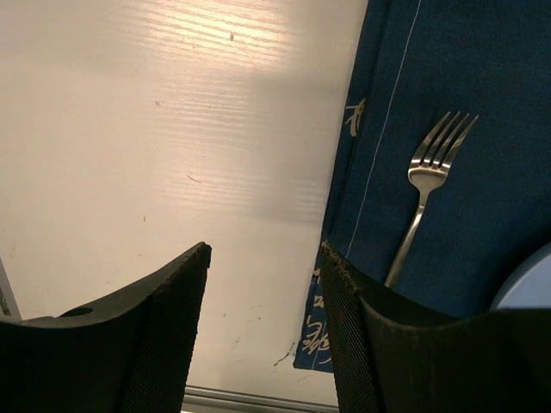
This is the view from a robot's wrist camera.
[request] Camera-to-point at (x=337, y=52) range?
[reply] around 7.9 inches
[request] Guess how far the fork at pixel (x=426, y=185) is from the lens.
[reply] around 9.1 inches
[request] Is distance camera to the point at (x=539, y=217) smaller than 20 inches? Answer yes or no.
[reply] yes
[request] Calculate the distance from the point at (x=194, y=100) to the fork at pixel (x=426, y=185).
[reply] around 6.6 inches
[request] What depth does the camera see the point at (x=192, y=332) at?
[reply] around 4.9 inches
[request] Could you work out the distance between the point at (x=192, y=332) and the point at (x=539, y=217)?
[reply] around 9.7 inches
[request] From the camera, how far is the point at (x=141, y=13)?
[reply] around 7.8 inches
